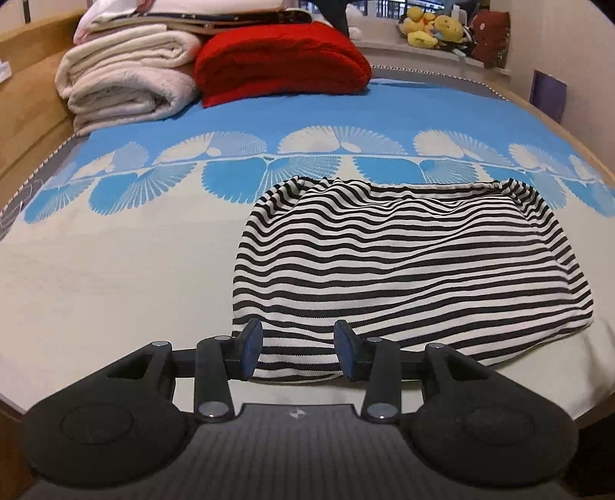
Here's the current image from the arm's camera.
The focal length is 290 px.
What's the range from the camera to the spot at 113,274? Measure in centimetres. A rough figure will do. 37 cm
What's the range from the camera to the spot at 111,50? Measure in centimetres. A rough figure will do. 65 cm
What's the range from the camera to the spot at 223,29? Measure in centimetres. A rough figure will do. 72 cm
